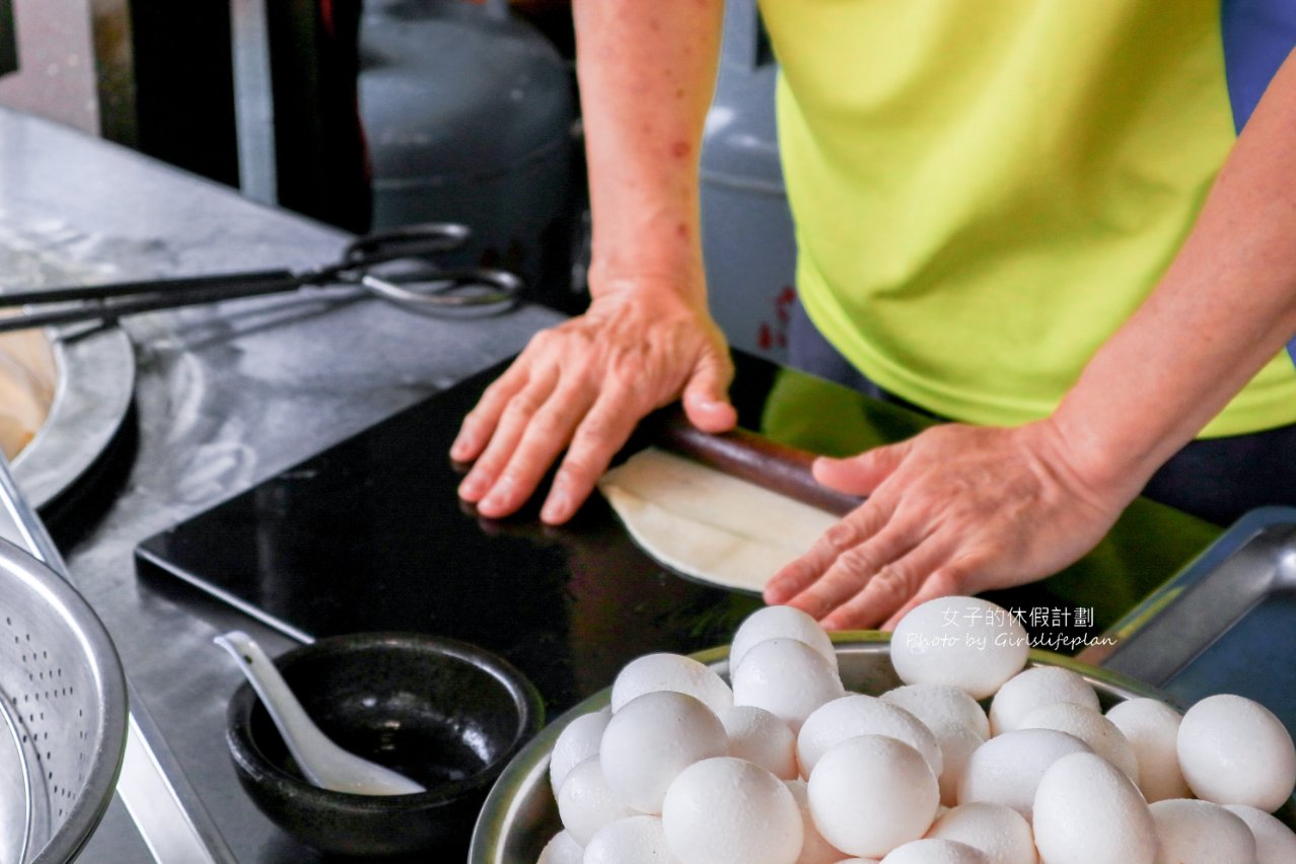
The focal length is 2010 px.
> Would a 6 cm slot accommodate the wooden rolling pin widthwise? (yes/no)
yes
> Distance of the wooden rolling pin from the lens?
121.5 cm
